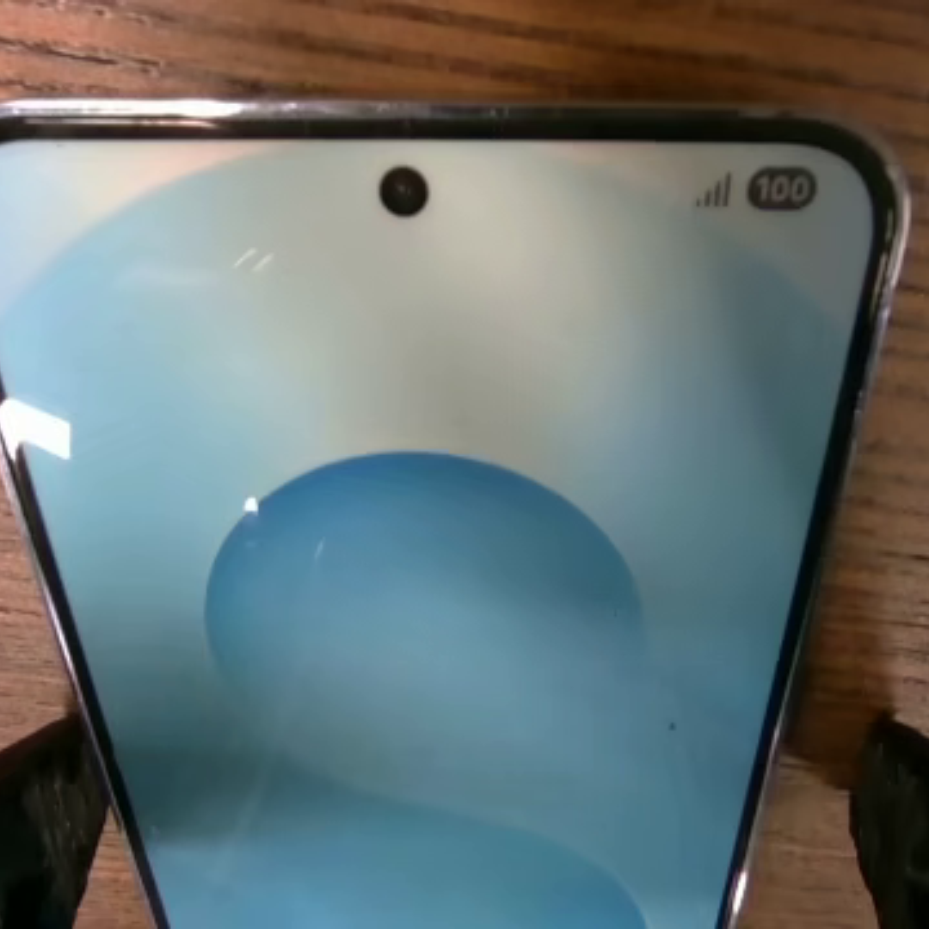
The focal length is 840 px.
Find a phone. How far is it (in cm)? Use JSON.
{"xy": [424, 359], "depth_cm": 6.8}
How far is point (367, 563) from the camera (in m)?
0.08
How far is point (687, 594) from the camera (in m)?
0.08
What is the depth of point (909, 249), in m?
0.07
